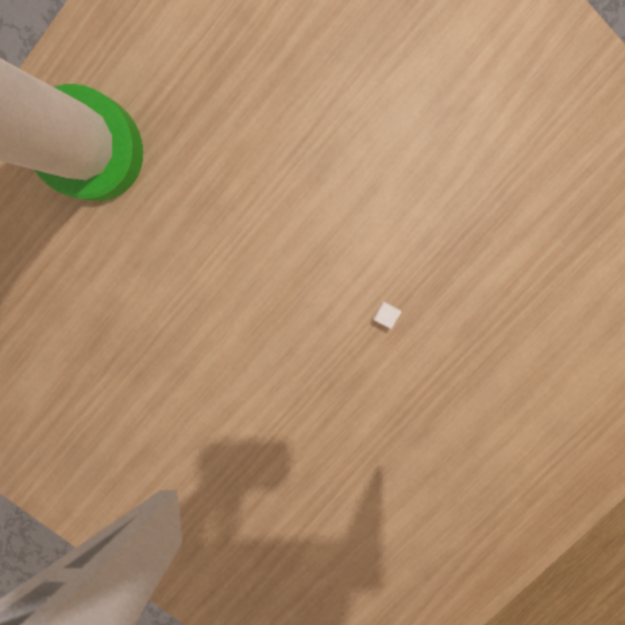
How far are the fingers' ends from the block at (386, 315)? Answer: about 26.8 centimeters
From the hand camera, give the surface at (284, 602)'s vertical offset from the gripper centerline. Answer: 30.1 centimeters down
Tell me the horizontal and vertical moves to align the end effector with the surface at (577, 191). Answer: 17.9 centimeters right; 12.3 centimeters up
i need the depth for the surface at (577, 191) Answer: about 35.9 centimeters
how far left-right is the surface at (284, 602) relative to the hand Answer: 9.9 centimeters left
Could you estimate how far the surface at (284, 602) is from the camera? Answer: about 42.8 centimeters
